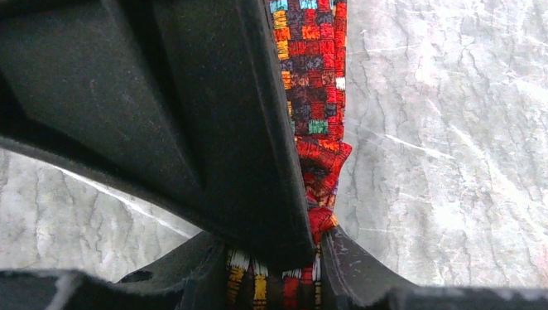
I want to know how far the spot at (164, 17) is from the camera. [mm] 68
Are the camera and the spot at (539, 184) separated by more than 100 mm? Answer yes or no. Yes
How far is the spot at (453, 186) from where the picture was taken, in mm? 153
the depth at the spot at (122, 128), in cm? 8.0
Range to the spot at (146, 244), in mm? 153
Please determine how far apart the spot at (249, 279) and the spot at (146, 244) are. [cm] 6.7
